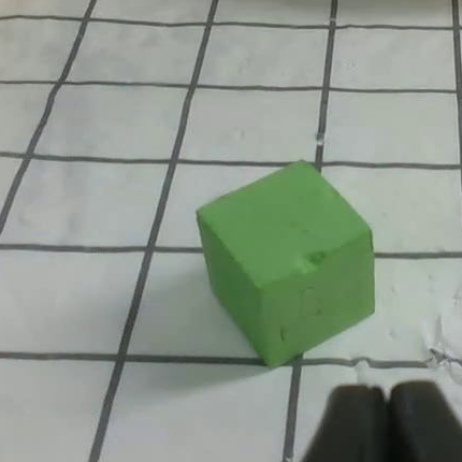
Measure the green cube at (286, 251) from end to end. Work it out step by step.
Real span ≈ 4.8 cm
Edge pixels: (248, 184), (334, 335)
Span in pixels = sqrt((334 - 248)^2 + (335 - 184)^2) = 174 px
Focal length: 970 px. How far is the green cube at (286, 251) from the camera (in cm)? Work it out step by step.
Distance = focal length * real span / span in pixels = 970 * 4.8 / 174 = 26.8 cm
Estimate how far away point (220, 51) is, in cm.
37.4
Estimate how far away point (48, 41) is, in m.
0.378
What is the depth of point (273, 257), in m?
0.246
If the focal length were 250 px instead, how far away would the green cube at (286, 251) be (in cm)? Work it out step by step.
Distance = focal length * real span / span in pixels = 250 * 4.8 / 174 = 6.9 cm
